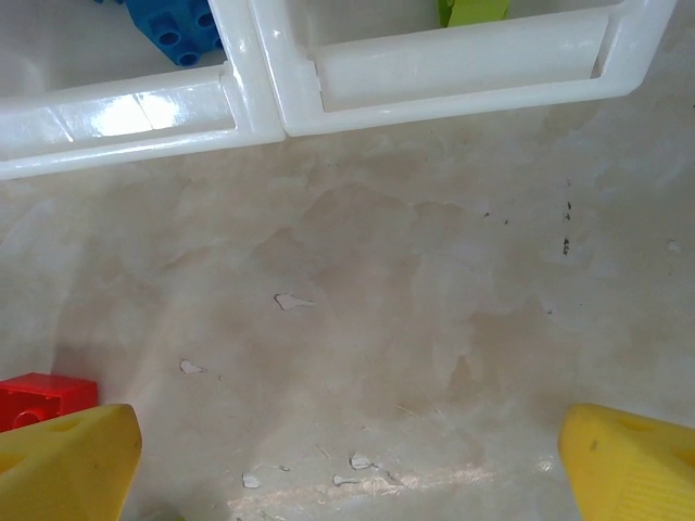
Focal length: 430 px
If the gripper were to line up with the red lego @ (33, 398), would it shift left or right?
Left.

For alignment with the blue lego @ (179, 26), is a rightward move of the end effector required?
No.

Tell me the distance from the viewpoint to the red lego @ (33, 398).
~16.7 cm.

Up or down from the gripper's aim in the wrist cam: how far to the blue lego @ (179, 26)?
Up by 8.4 cm.

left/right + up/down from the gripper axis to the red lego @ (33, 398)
Left by 12.5 cm and down by 4.8 cm.

